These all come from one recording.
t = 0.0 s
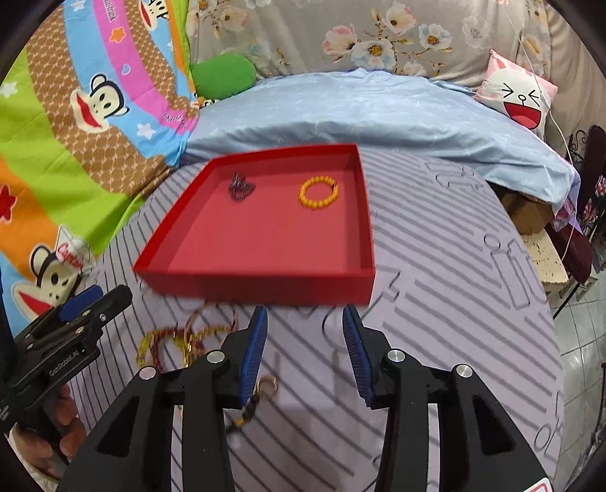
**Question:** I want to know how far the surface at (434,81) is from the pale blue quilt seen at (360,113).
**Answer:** approx. 80.9cm

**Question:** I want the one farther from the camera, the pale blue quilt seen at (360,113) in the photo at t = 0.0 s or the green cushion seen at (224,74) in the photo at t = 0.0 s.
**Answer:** the green cushion

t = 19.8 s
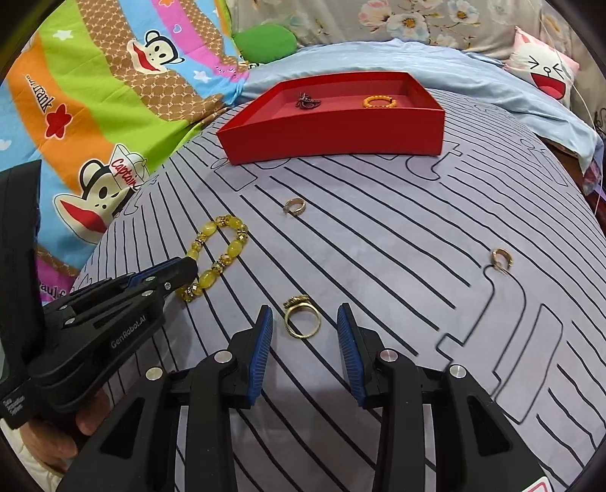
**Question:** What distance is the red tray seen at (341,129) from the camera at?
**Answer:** approx. 19.7cm

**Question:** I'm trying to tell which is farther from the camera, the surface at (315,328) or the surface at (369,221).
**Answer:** the surface at (369,221)

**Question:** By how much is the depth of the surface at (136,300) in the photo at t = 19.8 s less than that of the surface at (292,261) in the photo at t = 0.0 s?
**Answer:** 14.8cm

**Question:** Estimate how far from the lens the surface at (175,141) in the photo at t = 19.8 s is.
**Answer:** approx. 41.7cm

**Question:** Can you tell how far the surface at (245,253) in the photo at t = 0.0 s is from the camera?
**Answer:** approx. 26.0cm

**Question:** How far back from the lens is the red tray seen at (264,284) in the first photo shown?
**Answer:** approx. 18.2cm

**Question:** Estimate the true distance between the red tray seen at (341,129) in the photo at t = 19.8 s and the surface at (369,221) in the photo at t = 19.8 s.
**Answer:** approx. 10.0cm

